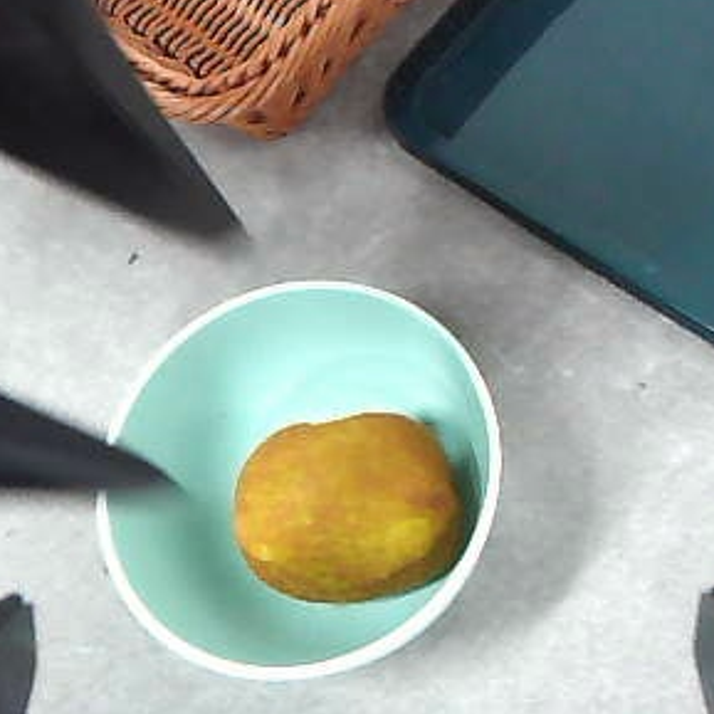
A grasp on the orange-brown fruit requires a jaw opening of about 3 inches.
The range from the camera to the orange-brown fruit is 13 inches.
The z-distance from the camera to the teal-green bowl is 14 inches.
